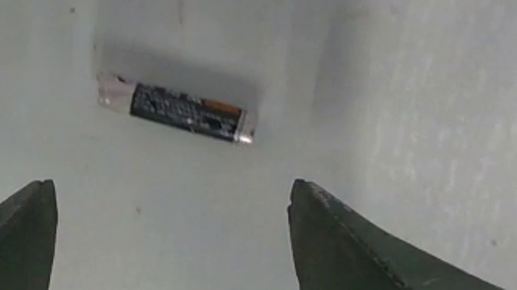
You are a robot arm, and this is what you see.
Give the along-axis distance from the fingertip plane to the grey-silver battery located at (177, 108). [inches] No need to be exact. about 1 inch
